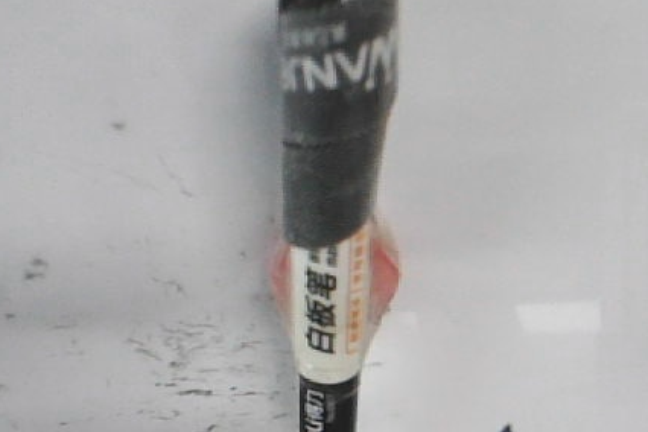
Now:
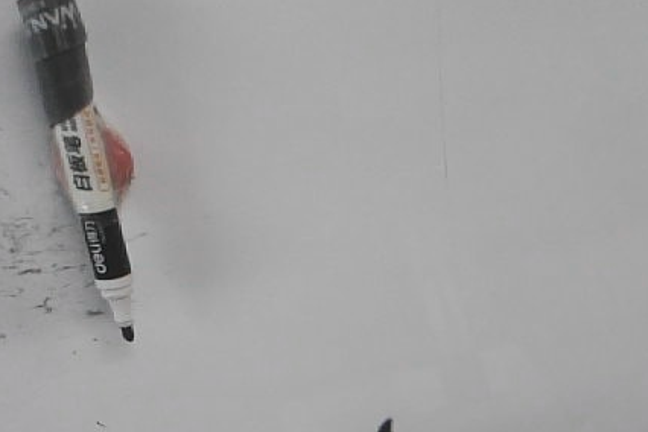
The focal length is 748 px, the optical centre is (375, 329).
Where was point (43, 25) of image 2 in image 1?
[328, 78]
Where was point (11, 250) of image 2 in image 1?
[172, 363]
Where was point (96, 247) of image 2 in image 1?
[316, 425]
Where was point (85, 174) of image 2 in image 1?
[330, 330]
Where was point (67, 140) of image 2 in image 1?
[314, 277]
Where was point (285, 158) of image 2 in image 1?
[646, 291]
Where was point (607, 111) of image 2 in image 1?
out of view
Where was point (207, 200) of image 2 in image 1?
[495, 332]
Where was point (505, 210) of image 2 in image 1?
out of view
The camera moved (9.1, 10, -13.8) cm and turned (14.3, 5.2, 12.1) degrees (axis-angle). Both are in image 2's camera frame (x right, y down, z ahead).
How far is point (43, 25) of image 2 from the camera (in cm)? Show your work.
In image 1: (328, 78)
Lens distortion: small
Corrected for the turn = (328, 78) rotated by (-14.3, -5.2, -12.1) degrees = (233, 292)
Shift in y = 292 - 25 = 267 px
Pixels from centre = 292 - 329 = -37 px
Depth = (focal length * move down - pixels from centre * move ahead) / shift = (748 * 10 - (-37) * (-13.8)) / 267 = (7480 - 510.6) / 267 = 6969.4 / 267 = 26.1 cm
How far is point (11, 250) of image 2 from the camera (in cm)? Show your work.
In image 1: (172, 363)
Lens distortion: small
Corrected for the turn = (172, 363) rotated by (-14.3, -5.2, -12.1) degrees = (118, 613)
Shift in y = 613 - 250 = 363 px
Pixels from centre = 613 - 329 = 284 px
Depth = (focal length * move down - pixels from centre * move ahead) / shift = (748 * 10 - 284 * (-13.8)) / 363 = (7480 - (-3919.2)) / 363 = 11399.2 / 363 = 31.4 cm
